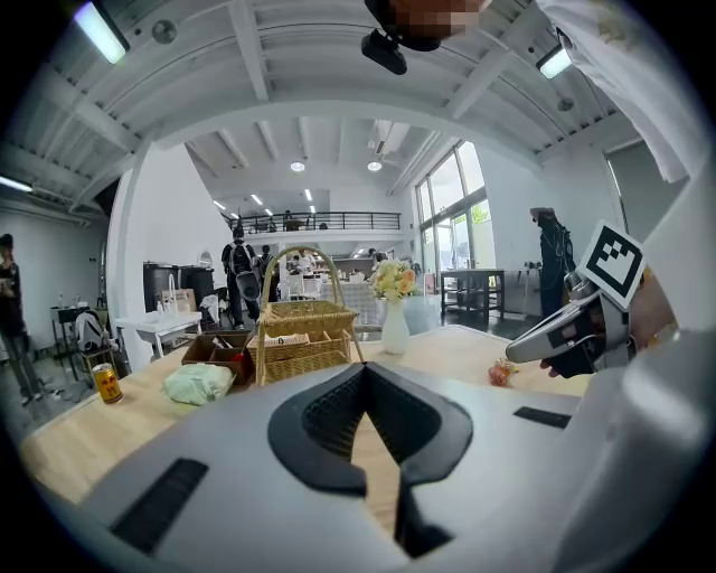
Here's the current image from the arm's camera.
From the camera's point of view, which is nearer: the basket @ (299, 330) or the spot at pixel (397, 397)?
the spot at pixel (397, 397)
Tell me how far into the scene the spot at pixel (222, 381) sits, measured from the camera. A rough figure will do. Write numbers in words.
thirty-one centimetres
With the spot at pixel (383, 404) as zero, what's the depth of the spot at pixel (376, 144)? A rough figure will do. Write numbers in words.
four hundred ten centimetres
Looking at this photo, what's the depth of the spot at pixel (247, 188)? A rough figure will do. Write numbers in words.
four hundred eighty-three centimetres
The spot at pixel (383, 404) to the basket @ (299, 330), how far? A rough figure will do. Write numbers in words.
nineteen centimetres
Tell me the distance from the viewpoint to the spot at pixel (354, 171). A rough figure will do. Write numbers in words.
five hundred sixty-one centimetres
